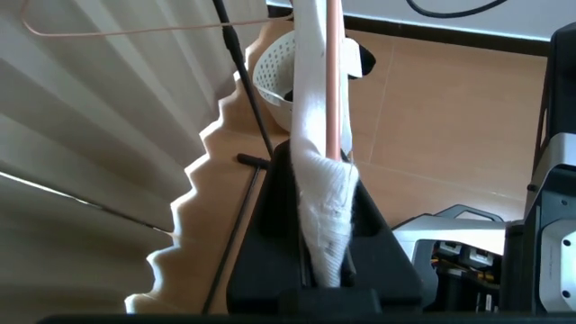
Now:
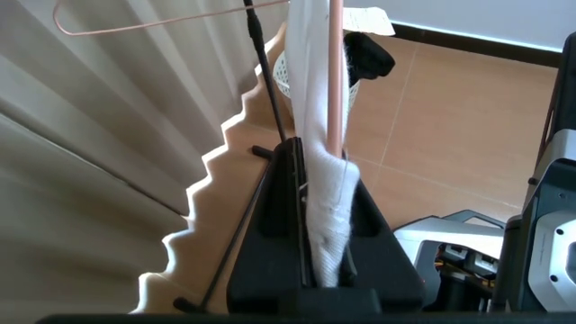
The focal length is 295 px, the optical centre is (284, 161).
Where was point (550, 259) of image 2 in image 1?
[560, 273]
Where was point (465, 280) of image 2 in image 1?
[462, 276]
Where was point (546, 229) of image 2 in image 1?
[552, 240]
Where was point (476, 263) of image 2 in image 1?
[471, 257]
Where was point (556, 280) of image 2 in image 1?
[568, 296]
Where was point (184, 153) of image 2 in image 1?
[165, 168]
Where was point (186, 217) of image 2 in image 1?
[171, 233]
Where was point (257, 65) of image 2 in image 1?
[235, 71]
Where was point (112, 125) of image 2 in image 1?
[82, 147]
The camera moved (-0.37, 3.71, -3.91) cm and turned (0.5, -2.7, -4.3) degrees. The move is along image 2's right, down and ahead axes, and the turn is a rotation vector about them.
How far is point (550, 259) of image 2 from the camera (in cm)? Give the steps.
Match in image 1: (560, 273)
Lens distortion: small
With the camera's turn undone = (560, 273) rotated by (-0.5, 2.7, 4.3) degrees = (578, 303)
Shift in y = 303 - 259 = 44 px
Pixels from centre = 303 - 161 = 142 px
Depth = (focal length · move down - pixels from centre · move ahead) / shift = (295 · 3.71 - 142 · (-3.91)) / 44 = (1094.45 - (-555.22)) / 44 = 1649.67 / 44 = 37.5 cm
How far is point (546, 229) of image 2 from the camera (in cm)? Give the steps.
Match in image 1: (552, 240)
Lens distortion: small
With the camera's turn undone = (552, 240) rotated by (-0.5, 2.7, 4.3) degrees = (572, 268)
Shift in y = 268 - 229 = 39 px
Pixels from centre = 268 - 161 = 107 px
Depth = (focal length · move down - pixels from centre · move ahead) / shift = (295 · 3.71 - 107 · (-3.91)) / 39 = (1094.45 - (-418.37)) / 39 = 1512.82 / 39 = 38.8 cm
